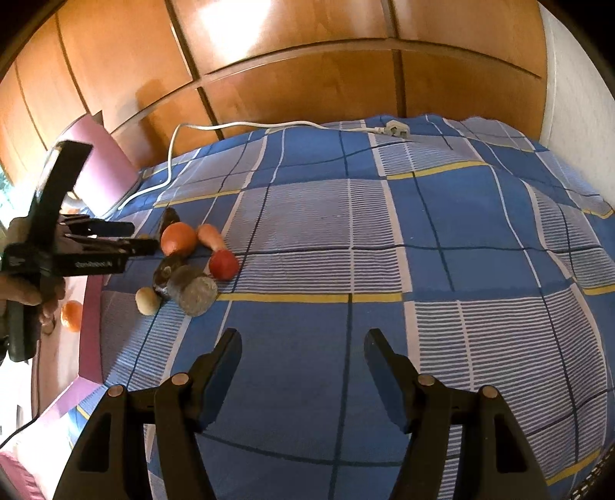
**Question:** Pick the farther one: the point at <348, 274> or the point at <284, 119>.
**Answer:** the point at <284, 119>

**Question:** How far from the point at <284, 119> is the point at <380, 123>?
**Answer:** 190mm

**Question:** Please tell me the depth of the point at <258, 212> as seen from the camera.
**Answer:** 249mm

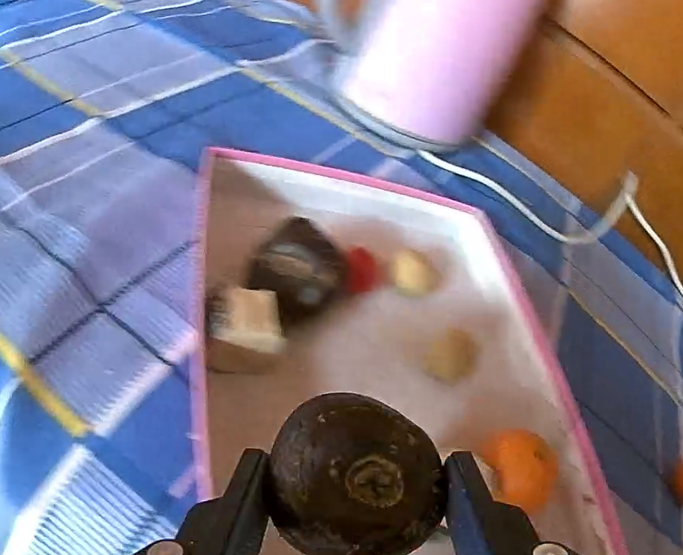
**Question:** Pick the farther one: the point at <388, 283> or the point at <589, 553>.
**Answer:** the point at <388, 283>

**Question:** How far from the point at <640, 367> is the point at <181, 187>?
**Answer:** 388mm

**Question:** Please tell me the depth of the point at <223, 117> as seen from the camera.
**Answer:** 342mm

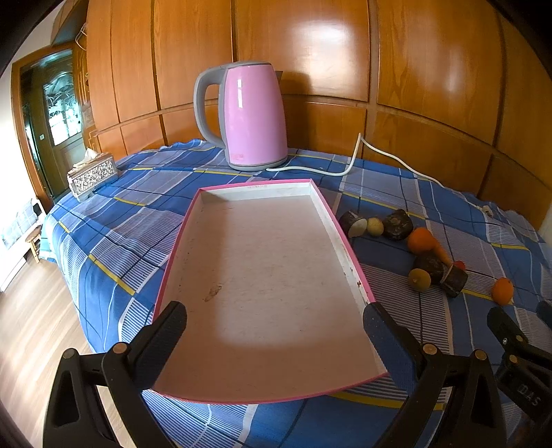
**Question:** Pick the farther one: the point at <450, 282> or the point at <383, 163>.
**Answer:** the point at <383, 163>

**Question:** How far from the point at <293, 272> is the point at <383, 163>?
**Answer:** 441mm

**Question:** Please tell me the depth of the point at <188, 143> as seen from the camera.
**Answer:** 691mm

